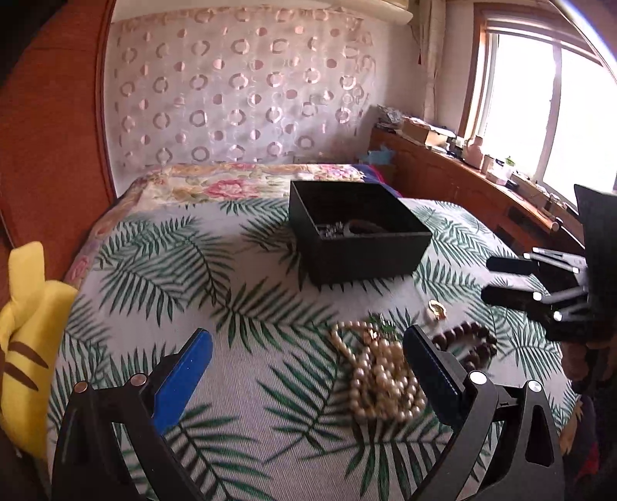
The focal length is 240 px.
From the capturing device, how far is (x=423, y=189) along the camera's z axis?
1582 mm

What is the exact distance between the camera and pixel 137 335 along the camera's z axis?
15.7 cm

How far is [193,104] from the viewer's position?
1.43 m

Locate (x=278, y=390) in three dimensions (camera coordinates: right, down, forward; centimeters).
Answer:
(-2.0, 8.9, 14.7)

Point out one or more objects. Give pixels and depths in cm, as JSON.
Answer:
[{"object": "square black open-topped box", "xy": [359, 247], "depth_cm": 20.6}]

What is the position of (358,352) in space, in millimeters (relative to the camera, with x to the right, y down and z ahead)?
(40, 71, 177)

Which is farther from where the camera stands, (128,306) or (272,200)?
(272,200)

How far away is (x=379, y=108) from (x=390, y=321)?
232.1 centimetres

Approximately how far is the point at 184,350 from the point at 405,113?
8.192ft

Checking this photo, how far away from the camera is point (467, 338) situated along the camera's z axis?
19.0 cm

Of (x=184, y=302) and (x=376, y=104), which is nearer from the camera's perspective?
(x=184, y=302)

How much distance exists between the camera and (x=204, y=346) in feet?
0.32

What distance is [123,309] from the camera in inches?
6.80

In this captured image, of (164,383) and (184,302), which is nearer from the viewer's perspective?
(164,383)

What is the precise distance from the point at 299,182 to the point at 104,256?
0.27 metres

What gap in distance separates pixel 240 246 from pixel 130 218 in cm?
20.6

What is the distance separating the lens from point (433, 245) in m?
0.31

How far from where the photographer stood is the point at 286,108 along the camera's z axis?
1.70m
